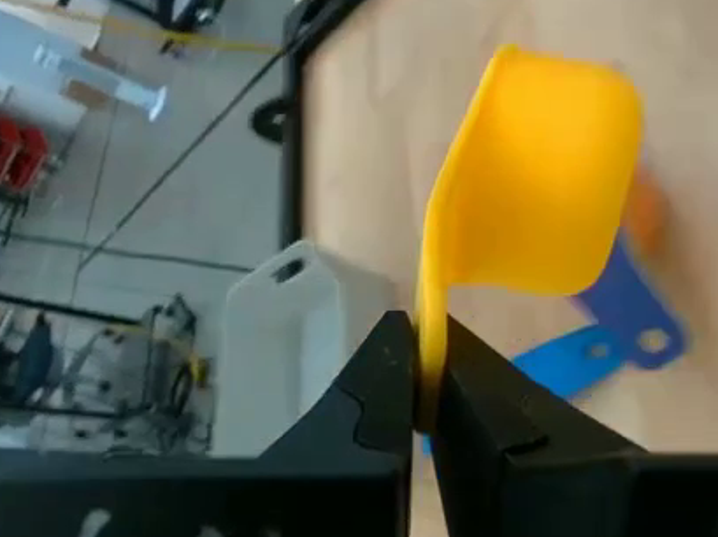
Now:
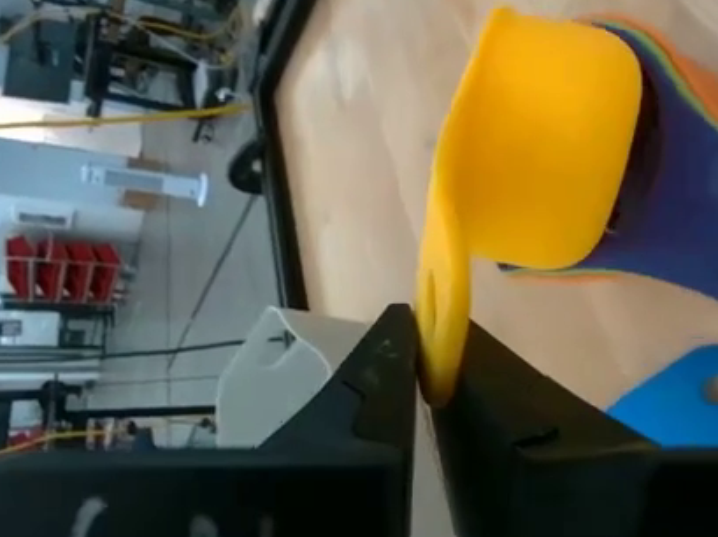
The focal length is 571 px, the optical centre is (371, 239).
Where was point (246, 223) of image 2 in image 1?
[200, 148]
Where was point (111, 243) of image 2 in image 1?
[42, 130]
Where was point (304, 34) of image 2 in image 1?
[348, 21]
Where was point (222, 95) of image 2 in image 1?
[202, 16]
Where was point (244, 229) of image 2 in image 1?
[196, 153]
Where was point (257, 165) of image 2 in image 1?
[278, 118]
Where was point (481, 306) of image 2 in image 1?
hidden
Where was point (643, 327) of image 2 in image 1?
[561, 309]
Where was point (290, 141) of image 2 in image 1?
[313, 106]
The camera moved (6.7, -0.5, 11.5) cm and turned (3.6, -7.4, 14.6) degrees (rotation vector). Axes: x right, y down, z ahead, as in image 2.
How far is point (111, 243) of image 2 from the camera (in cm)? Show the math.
Match in image 1: (42, 130)
Lens distortion: small
With the camera's turn undone = (42, 130) rotated by (-3.6, 7.4, -14.6) degrees = (124, 243)
Disparity in x = 124 − 111 = 13 px
Pixels from centre = 124 − 371 = -247 px
Depth = (focal length × move right − pixels from centre × move ahead) ÷ disparity = (571 × 6.7 − (-247) × 11.5) ÷ 13 = (3825.7 − (-2840.5)) ÷ 13 = 6666.2 ÷ 13 = 512.8 cm
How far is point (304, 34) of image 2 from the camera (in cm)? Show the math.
Match in image 1: (348, 21)
Lens distortion: small
With the camera's turn undone = (348, 21) rotated by (-3.6, 7.4, -14.6) degrees = (372, 65)
Disparity in x = 372 − 304 = 68 px
Pixels from centre = 372 − 371 = 1 px
Depth = (focal length × move right − pixels from centre × move ahead) ÷ disparity = (571 × 6.7 − 1 × 11.5) ÷ 68 = (3825.7 − 11.5) ÷ 68 = 3814.2 ÷ 68 = 56.1 cm
